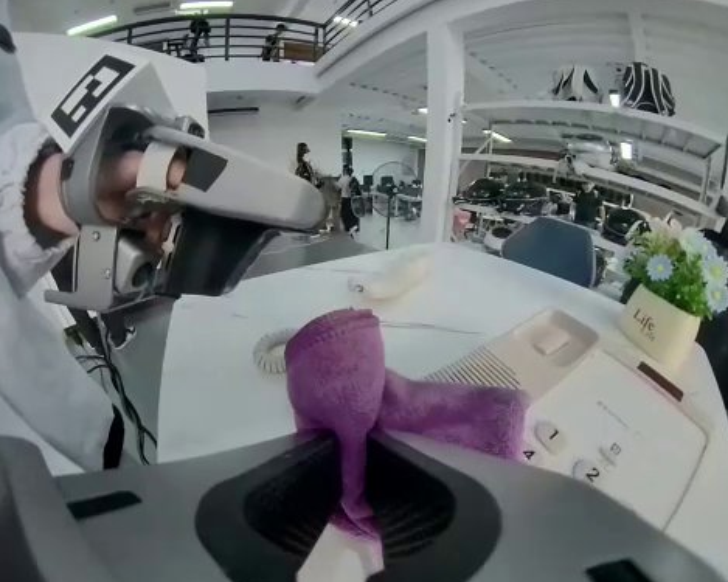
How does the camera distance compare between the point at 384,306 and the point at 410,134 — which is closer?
the point at 384,306

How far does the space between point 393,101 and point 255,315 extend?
523.8 centimetres

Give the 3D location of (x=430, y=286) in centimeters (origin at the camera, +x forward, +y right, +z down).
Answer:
(38.6, 11.2, -0.9)

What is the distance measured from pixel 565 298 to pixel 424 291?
0.882 feet

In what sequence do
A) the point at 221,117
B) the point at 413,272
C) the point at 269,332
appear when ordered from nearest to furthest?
the point at 269,332
the point at 413,272
the point at 221,117

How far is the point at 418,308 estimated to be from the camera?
1.044 ft

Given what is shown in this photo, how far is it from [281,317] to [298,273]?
0.533 feet

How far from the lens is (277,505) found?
0.183 ft

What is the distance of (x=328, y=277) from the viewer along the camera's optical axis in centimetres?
42.4

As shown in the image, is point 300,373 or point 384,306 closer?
point 300,373

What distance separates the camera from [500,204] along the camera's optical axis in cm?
162.4

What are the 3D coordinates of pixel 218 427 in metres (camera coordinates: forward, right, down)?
(0.140, -0.110, 0.101)

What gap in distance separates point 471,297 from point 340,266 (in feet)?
0.844

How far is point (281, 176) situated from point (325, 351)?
91 mm

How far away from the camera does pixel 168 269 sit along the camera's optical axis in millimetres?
135

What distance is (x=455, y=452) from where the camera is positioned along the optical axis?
6.9cm

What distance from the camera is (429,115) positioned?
1.796m

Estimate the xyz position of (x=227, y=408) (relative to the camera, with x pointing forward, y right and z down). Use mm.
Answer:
(158, -110, 94)

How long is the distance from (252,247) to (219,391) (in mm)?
132

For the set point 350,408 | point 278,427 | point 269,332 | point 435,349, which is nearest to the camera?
point 350,408

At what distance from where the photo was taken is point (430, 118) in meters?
1.797

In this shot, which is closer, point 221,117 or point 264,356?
point 264,356

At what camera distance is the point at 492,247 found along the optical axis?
1791mm
